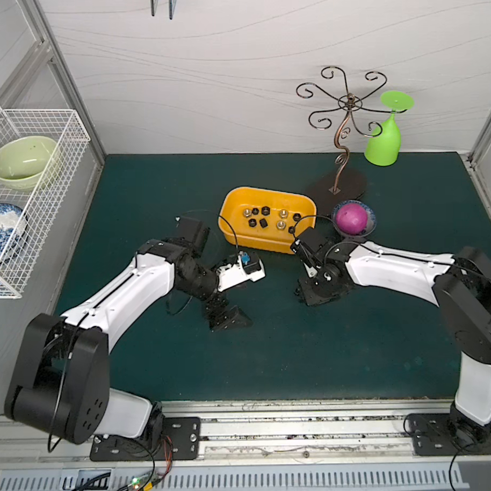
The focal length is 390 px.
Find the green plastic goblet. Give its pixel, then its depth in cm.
(381, 149), 95.7 cm
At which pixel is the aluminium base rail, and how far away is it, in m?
(237, 434), 0.764 m
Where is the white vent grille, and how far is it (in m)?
(317, 479), 0.715 m
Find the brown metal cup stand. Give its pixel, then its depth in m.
(351, 105), 0.903 m
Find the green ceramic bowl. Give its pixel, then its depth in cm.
(19, 165), 72.7 cm
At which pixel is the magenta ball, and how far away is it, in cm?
(351, 218), 100.4 cm
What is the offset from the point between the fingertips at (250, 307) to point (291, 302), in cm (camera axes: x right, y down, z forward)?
9.1, 2.1, 11.6
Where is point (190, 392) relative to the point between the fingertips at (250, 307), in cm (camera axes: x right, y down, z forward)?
-12.2, 17.2, -1.2
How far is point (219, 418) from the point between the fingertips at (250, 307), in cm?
22.2
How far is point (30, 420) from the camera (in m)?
0.432
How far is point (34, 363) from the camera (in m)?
0.436
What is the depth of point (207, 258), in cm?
74.6
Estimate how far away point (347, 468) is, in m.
0.726
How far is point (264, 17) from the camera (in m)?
0.920
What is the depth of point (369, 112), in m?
0.923
